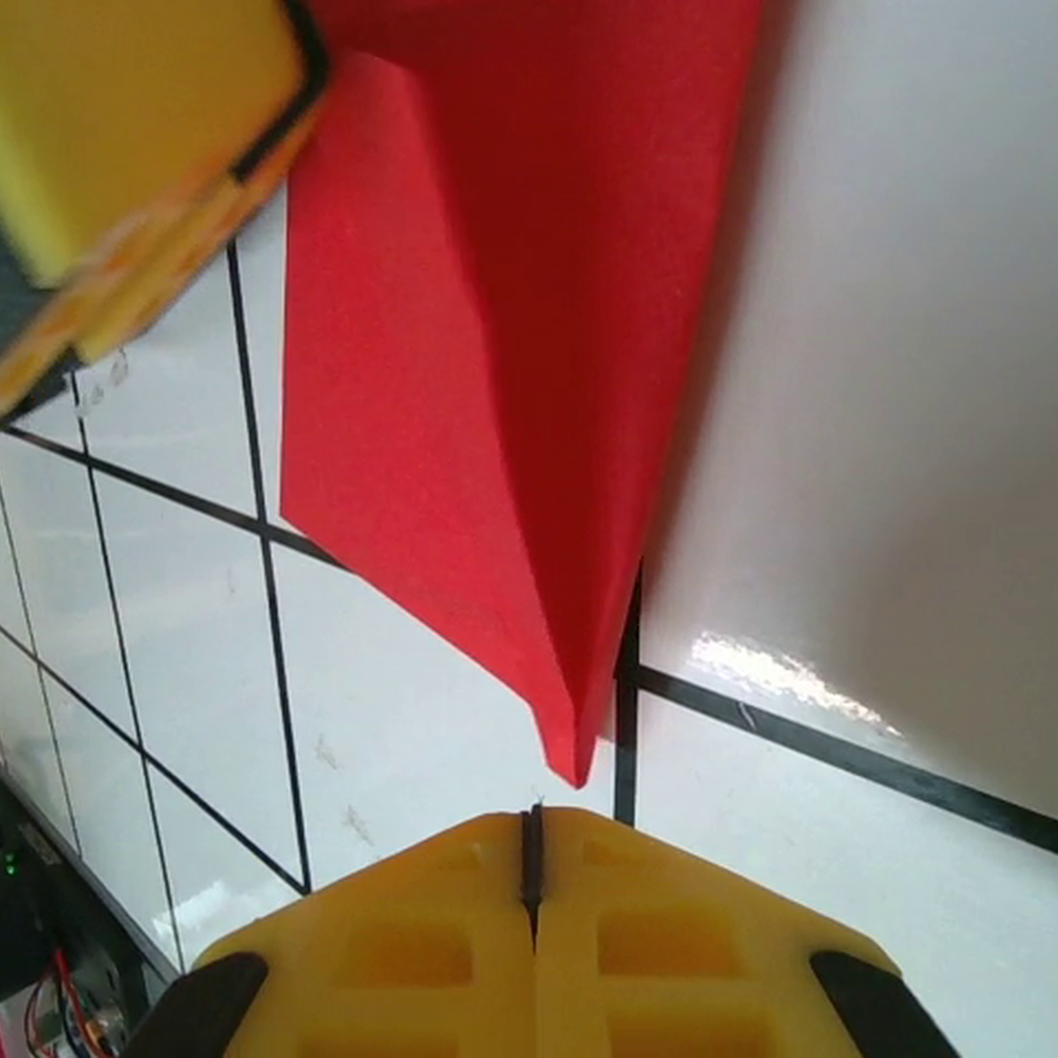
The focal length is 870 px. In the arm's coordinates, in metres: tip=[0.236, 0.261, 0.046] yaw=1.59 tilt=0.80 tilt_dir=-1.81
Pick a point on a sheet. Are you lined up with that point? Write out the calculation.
Sheet: at (516, 331)
Where the gripper would land, going straight down: (721, 736)
Gap right in the image: about -0.026 m
Gap up in the image: about 0.054 m
Image right, in the arm's axes = (cos(yaw), sin(yaw)) = (cos(1.59), sin(1.59)) = (-0.019, 1.000)
Image up, in the arm's axes = (-sin(yaw), cos(yaw)) = (-1.000, -0.019)
Move = gap right * image right + gap up * image up = -0.026 * (-0.019, 1.000) + 0.054 * (-1.000, -0.019) = (-0.054, -0.027) m
New position = tip + move = (0.236, 0.261) + (-0.054, -0.027) = (0.182, 0.234) m
Length of the move = sqrt((-0.054)^2 + (-0.027)^2) = 0.060 m
Lined up (within 0.02 m)? 0.060 >= 0.02, so no
